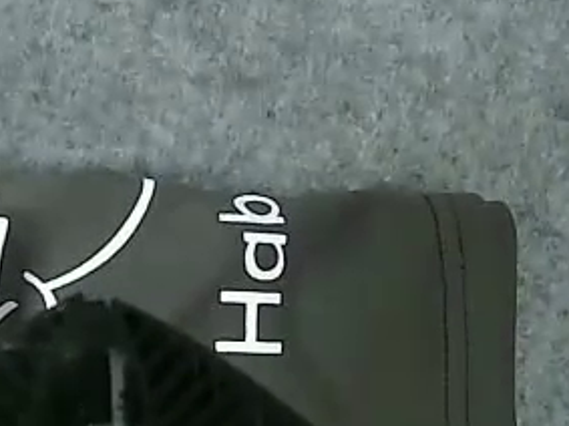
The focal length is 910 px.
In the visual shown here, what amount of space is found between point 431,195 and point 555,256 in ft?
0.177

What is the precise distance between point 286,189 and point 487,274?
62 millimetres

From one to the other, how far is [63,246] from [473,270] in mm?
118

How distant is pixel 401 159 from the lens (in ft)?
0.939

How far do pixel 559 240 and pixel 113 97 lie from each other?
0.150 m

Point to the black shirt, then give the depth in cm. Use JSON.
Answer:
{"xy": [340, 372], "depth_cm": 25.5}

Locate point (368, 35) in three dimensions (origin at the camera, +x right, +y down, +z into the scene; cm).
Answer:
(2.5, -5.4, 28.2)

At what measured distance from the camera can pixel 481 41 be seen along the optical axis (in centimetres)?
29.6

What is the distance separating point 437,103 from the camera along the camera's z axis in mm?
290

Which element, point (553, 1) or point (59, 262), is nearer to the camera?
point (59, 262)

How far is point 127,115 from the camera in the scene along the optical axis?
0.256 m

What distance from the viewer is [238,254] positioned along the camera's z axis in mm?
244

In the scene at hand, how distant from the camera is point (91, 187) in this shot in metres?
0.238

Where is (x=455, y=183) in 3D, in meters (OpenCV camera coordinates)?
(0.052, -0.009, 0.293)

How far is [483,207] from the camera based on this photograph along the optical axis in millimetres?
278

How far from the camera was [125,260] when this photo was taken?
23.7cm
